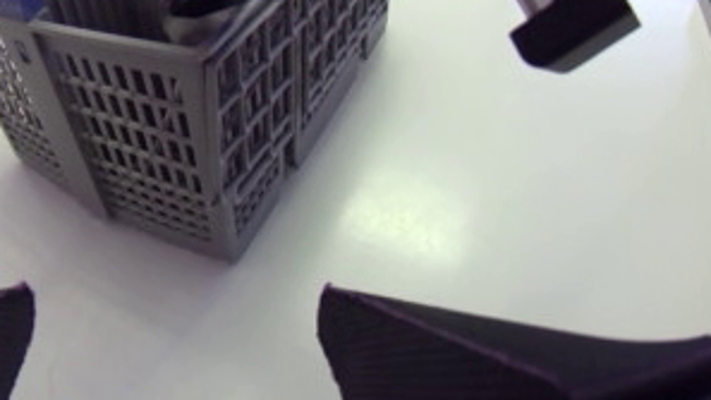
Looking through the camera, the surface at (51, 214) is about 24 cm away.
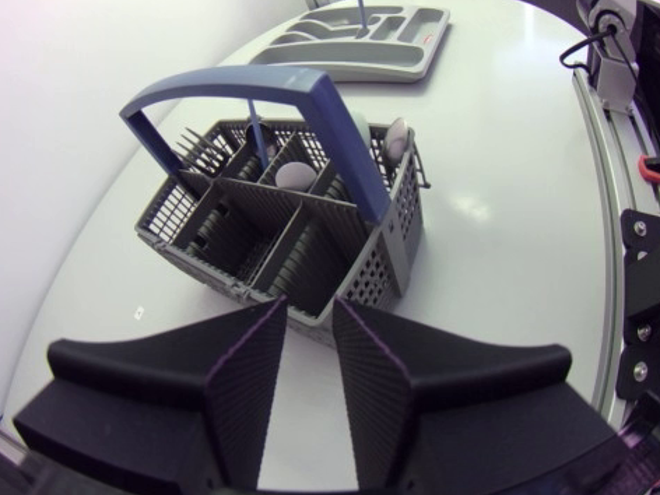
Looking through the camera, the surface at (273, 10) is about 93 cm away.
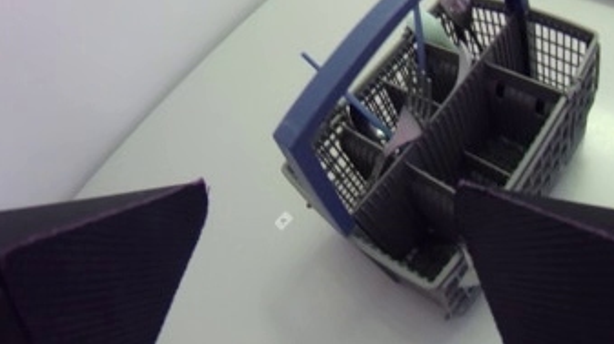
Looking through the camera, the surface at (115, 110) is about 65 cm away.
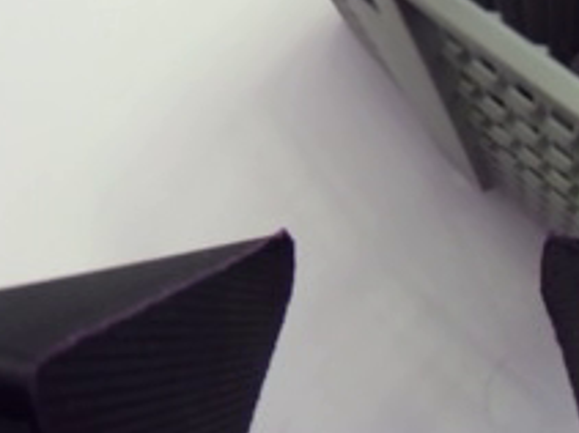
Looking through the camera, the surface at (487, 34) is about 7 cm away.
